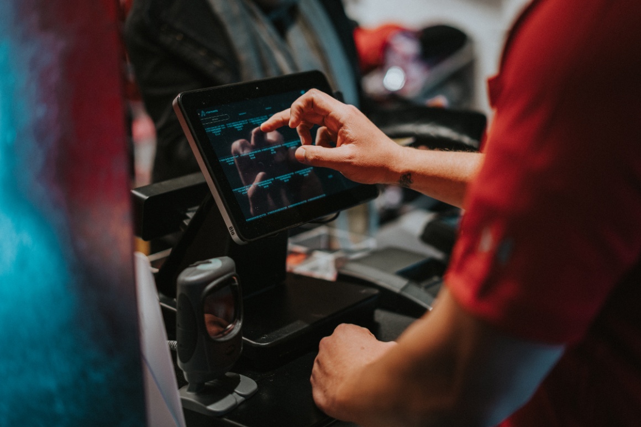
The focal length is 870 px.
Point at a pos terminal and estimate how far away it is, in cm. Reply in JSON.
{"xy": [264, 215], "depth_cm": 94.3}
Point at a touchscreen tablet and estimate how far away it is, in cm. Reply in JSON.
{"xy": [260, 158], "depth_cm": 96.0}
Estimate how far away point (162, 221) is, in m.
1.022
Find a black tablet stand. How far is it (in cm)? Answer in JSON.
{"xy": [267, 288], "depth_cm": 103.2}
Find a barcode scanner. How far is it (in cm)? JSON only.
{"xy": [211, 337], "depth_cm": 82.2}
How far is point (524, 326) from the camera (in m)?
0.650
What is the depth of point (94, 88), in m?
0.657
